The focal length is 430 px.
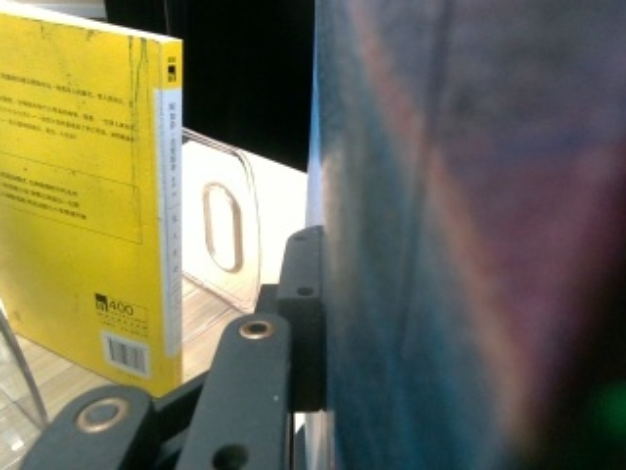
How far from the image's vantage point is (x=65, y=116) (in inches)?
8.16

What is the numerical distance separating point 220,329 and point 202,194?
0.111 m

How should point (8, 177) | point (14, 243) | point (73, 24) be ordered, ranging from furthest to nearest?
point (14, 243) → point (8, 177) → point (73, 24)

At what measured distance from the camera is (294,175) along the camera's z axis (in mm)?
636

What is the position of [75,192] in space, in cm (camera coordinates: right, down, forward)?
(-12.6, -2.2, 22.7)

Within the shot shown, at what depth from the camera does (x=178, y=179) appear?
21.8 centimetres

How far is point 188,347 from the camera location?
1.085 ft

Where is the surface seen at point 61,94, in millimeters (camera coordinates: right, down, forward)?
(-120, -67, 203)

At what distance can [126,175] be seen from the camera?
0.694 ft

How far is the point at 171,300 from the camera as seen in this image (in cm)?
24.8

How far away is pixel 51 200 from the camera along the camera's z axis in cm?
23.5

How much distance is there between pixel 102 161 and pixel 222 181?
4.18 inches

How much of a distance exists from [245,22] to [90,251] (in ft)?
4.054

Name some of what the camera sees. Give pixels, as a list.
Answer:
- blurred cover [493, 243]

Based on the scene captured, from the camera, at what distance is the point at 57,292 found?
0.271 metres

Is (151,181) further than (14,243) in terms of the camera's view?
No

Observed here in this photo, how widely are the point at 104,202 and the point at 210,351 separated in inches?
6.05

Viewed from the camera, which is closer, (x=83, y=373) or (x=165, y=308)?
(x=165, y=308)
